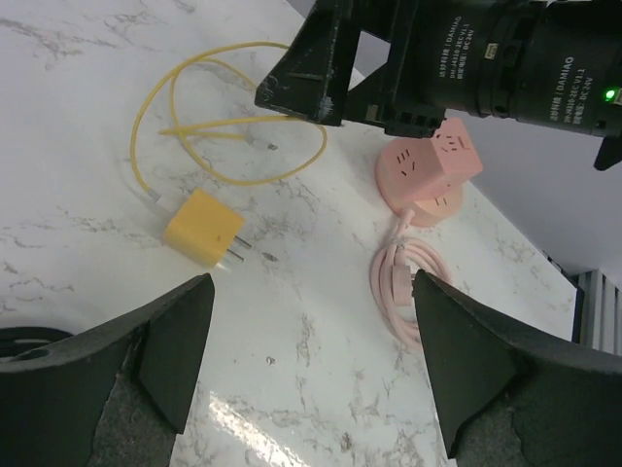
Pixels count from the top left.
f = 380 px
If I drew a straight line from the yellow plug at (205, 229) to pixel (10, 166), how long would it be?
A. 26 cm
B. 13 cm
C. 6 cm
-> B
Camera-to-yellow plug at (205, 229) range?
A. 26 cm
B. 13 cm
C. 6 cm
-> A
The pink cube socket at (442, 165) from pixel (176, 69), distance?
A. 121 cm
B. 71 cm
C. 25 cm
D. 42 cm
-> C
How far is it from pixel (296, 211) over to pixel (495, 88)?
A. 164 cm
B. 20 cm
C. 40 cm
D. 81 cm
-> B
